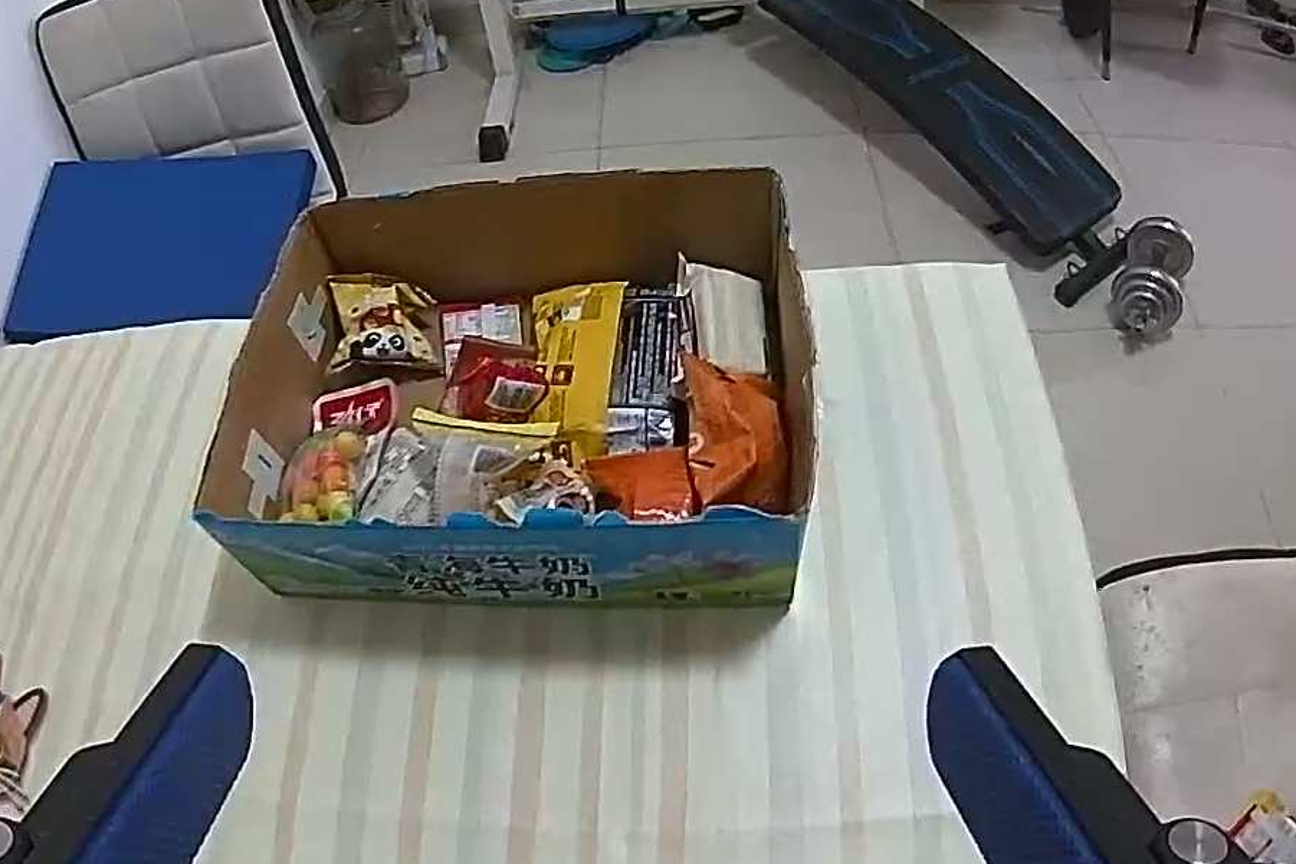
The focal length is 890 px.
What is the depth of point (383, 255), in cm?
63.7
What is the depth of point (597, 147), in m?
1.840
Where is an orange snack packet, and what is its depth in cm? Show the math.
Location: (652, 485)
Endpoints: (596, 492), (691, 482)
Span in the image = √((691 - 596)² + (492 - 482)²) = 96 px
Actual span ≈ 5.7 cm
Distance = focal length × actual span / span in the image = 890 × 5.7 / 96 = 52.8 cm
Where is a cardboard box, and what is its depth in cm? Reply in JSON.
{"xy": [620, 224], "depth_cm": 61.1}
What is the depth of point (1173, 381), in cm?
129.0
